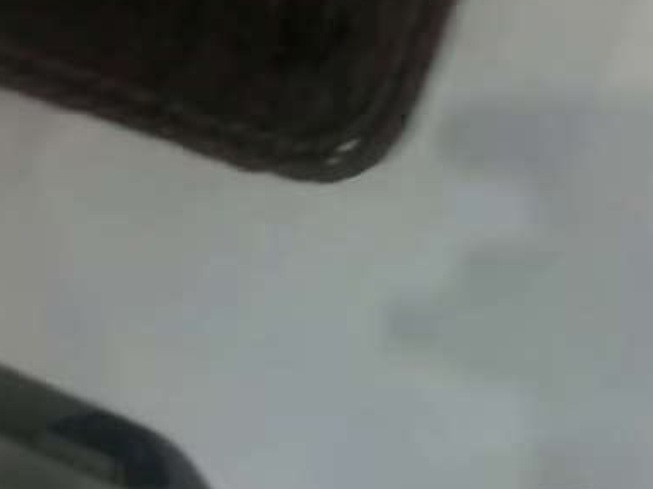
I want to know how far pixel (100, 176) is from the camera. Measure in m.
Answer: It's 0.454 m away.
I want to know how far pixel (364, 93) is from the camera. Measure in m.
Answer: It's 0.345 m away.
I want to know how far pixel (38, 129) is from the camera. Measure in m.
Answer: It's 0.455 m away.
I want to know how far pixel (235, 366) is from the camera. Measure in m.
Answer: It's 0.456 m away.
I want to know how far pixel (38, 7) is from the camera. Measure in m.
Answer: It's 0.393 m away.
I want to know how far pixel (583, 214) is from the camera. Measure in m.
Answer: It's 0.436 m away.
